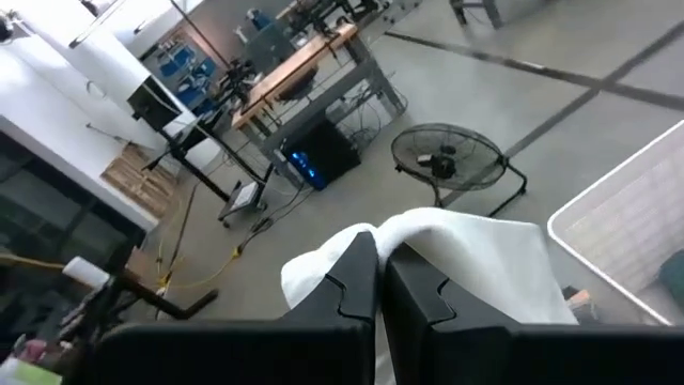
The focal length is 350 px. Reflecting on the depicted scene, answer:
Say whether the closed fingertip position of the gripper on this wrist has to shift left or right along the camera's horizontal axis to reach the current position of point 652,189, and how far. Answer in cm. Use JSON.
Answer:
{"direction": "right", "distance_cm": 32.8}

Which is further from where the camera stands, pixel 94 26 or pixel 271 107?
pixel 94 26

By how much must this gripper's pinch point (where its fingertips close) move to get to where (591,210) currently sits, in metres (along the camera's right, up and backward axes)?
(0.256, 0.003, -0.260)

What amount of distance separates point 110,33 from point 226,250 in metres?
2.950

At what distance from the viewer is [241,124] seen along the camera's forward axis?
8.853 ft

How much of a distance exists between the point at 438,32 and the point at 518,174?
8.262 feet

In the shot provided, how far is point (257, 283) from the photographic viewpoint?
2626 millimetres

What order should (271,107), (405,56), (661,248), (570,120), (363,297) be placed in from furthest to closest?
1. (405,56)
2. (271,107)
3. (570,120)
4. (661,248)
5. (363,297)

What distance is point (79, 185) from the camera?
434.4cm

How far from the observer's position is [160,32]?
3.938 meters

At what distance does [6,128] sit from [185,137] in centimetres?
260.5

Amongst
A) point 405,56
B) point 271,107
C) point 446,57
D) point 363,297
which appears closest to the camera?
point 363,297

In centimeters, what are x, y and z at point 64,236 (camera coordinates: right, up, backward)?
(-310.9, -45.9, -379.8)

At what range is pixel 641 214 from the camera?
0.389 m

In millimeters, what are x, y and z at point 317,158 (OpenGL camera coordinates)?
(-222, 305, -2883)

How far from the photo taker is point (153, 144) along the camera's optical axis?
4.787 meters

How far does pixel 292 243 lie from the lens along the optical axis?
8.959 ft

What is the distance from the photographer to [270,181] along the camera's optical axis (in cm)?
358.0

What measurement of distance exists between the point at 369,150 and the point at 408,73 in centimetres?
106.9

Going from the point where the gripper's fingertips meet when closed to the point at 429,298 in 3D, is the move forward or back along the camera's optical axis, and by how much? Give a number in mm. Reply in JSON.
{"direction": "back", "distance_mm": 44}

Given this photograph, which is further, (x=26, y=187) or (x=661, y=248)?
(x=26, y=187)

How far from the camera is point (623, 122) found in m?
1.681

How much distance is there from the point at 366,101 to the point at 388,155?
66.5cm

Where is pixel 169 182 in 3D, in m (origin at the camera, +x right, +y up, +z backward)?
(-2.679, 0.201, -5.265)

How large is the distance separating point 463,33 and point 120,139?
4.528 m

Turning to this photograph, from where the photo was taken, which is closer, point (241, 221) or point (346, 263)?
point (346, 263)

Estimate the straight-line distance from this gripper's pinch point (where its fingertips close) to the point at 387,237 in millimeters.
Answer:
16
